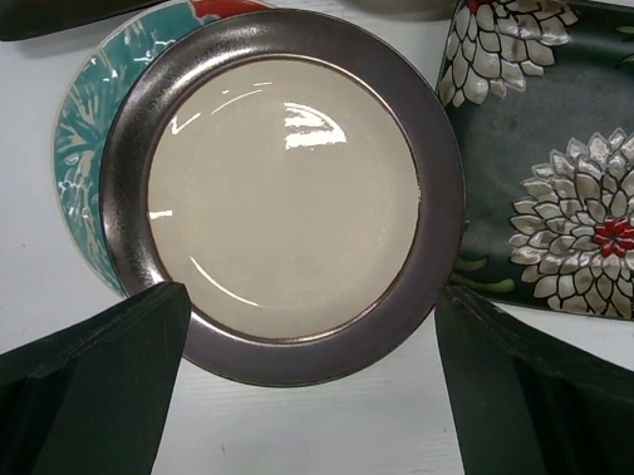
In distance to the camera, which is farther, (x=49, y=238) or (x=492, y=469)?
(x=49, y=238)

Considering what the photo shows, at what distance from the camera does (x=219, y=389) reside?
14.21 inches

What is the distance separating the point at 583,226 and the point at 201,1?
0.29m

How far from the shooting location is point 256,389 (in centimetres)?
36.0

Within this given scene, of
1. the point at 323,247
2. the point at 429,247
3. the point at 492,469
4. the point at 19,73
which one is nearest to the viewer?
the point at 492,469

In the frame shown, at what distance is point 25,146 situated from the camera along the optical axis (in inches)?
13.47

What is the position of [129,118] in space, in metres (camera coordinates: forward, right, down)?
(0.298, -0.113, -0.072)

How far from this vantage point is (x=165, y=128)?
304mm

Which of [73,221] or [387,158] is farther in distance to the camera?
[73,221]

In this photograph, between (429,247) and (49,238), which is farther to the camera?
(49,238)

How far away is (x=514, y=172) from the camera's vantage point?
0.32 metres

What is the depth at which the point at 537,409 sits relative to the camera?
0.08 metres

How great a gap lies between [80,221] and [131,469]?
0.827 ft

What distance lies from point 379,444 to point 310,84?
260 mm

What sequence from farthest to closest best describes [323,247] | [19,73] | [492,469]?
[19,73]
[323,247]
[492,469]

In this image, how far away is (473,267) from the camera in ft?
1.06

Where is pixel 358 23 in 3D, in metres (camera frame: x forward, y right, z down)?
(0.322, 0.027, -0.142)

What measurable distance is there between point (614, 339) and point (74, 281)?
390mm

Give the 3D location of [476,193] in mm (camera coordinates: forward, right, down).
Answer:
(323, 106, -29)

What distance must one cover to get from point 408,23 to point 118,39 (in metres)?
0.18

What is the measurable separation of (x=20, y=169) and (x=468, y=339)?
1.119 feet

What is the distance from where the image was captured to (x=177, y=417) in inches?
14.39

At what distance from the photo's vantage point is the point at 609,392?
68 mm
